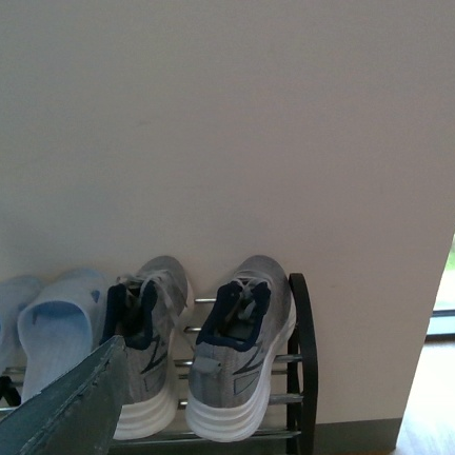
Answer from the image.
Say whether the sneakers seen at (199, 353) is left of the gripper.
Answer:
Yes
What up/down adjustment of the end effector, in its own frame, centers it on the sneakers seen at (199, 353), in m?
Answer:
Down: 0.238 metres
Would the hand remain short of the sneakers seen at (199, 353) following a 0.2 metres forward move along its axis?
Answer:
Yes
